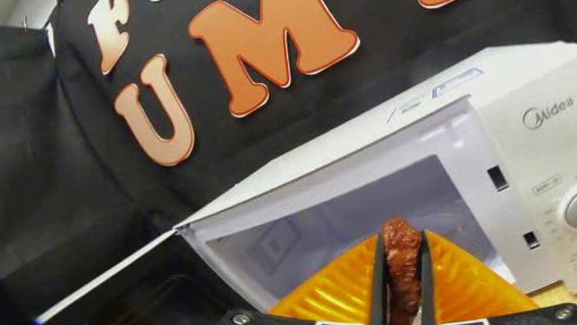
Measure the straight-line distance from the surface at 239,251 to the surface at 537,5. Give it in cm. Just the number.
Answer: 71.4
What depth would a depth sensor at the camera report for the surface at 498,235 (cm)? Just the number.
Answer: 20.6
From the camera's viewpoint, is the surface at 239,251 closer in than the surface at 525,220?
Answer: No
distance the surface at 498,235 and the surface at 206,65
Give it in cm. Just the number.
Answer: 72.2
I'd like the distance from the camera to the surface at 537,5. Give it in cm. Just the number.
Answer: 40.4
